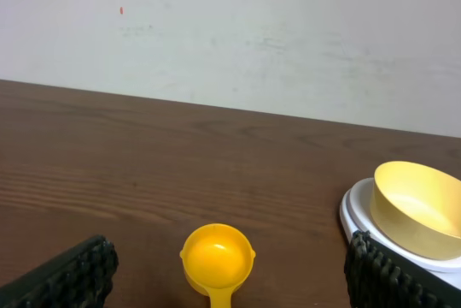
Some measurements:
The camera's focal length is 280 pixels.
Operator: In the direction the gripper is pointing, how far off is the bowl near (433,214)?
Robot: 0.191 metres
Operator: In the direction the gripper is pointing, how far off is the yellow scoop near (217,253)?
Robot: 0.132 metres
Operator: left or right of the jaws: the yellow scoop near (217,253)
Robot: left
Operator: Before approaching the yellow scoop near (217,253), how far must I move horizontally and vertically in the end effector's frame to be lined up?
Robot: 0.016 metres left and 0.135 metres down
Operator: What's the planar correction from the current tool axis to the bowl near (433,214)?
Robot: 0.236 metres right and 0.133 metres down
